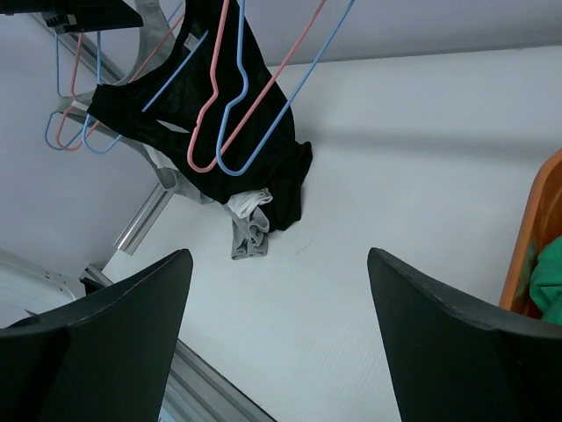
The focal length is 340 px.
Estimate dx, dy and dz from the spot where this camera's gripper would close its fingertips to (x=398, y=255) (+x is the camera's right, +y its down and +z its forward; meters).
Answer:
(0.168, 0.040, 0.342)

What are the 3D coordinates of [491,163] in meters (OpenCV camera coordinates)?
(0.305, -0.076, 0.496)

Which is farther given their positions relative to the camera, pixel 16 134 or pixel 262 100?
pixel 16 134

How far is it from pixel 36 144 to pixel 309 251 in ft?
2.045

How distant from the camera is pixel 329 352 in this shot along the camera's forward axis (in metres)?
0.465

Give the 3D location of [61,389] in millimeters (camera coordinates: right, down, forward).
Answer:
(-42, 33, 64)

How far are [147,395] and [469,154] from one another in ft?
1.810

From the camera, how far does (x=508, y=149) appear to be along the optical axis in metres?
0.494

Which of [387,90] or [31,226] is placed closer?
[387,90]

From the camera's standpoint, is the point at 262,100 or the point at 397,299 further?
the point at 262,100

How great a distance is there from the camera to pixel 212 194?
2.046 feet

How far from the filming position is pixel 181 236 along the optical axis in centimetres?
75.8

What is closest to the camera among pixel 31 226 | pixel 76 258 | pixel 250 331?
pixel 250 331

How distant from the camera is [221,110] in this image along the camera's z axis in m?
0.541

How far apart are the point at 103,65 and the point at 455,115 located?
67.7 cm

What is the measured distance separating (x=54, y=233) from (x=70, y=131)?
0.240 meters

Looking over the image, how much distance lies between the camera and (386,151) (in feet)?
1.971

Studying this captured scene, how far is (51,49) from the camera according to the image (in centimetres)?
69.6

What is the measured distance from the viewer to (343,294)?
50.0 centimetres

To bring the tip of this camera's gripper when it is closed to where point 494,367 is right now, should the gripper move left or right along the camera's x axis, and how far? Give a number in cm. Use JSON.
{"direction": "right", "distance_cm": 4.0}

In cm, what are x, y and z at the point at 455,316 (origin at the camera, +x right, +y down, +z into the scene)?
(3.9, 2.3, 7.6)

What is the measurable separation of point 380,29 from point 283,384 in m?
0.704

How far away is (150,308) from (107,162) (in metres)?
0.847

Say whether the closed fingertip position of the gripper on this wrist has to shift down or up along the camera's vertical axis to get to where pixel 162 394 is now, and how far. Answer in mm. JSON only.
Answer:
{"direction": "down", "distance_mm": 43}

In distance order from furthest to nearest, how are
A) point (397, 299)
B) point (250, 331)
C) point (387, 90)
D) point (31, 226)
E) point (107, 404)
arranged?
point (31, 226) > point (387, 90) > point (250, 331) > point (397, 299) > point (107, 404)

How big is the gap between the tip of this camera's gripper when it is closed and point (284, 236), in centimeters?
46.3

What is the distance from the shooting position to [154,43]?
61.6 cm
